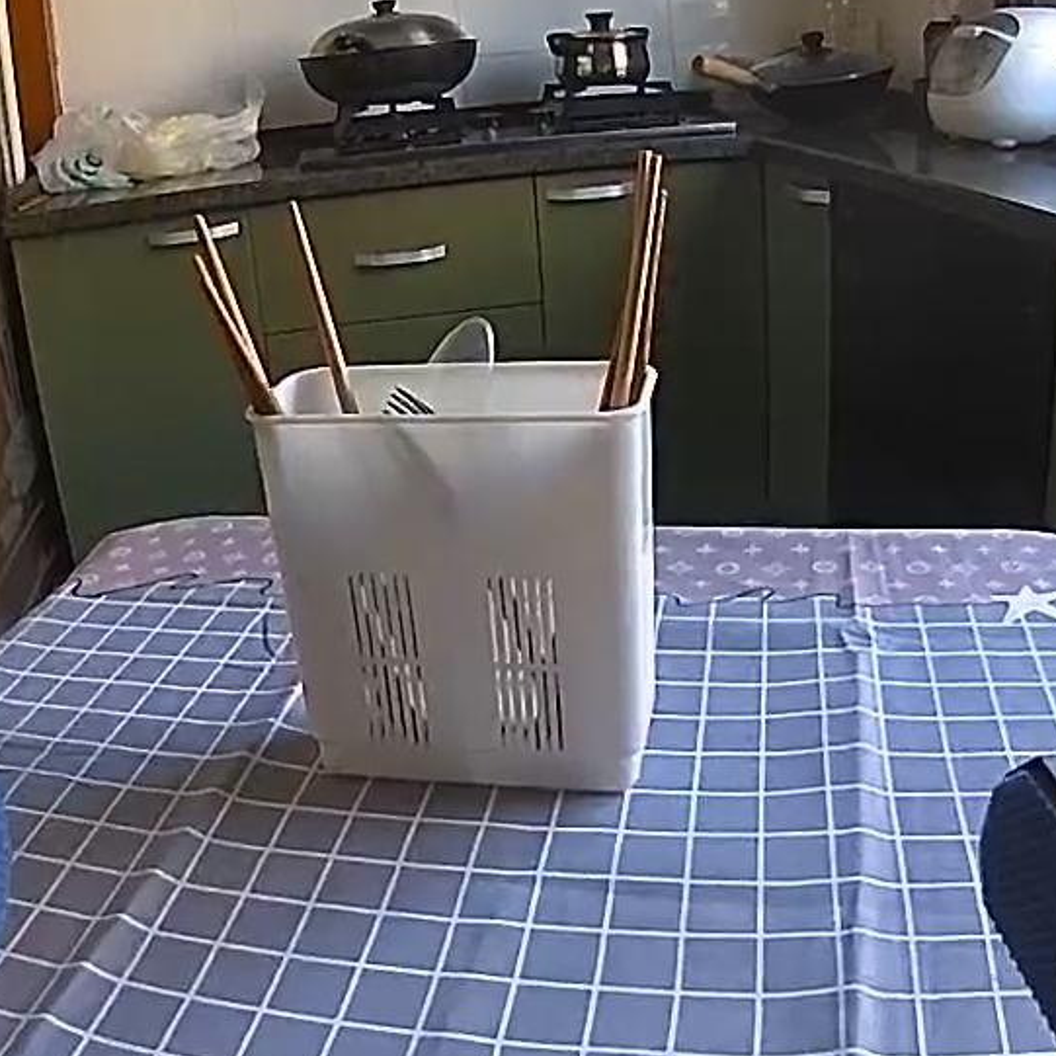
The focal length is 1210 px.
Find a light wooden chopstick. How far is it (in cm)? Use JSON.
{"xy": [332, 375], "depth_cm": 47.4}
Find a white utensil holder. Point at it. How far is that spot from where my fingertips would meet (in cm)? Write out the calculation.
Where the fingertips would meet: pixel (490, 784), depth: about 12.9 cm
White utensil holder: pixel (463, 551), depth: about 42.8 cm
Ahead = object depth - fingertip depth = 42.8 - 12.9 = 29.9 cm
Right of the fingertips: about -0.7 cm
Down from the fingertips: about -0.2 cm
Distance = sqrt(ahead^2 + right^2 + down^2) = sqrt(29.9^2 + (-0.7)^2 + (-0.2)^2) = 29.9 cm
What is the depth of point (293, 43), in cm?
230.8
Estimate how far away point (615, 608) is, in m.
0.42
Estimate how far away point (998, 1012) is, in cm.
31.9
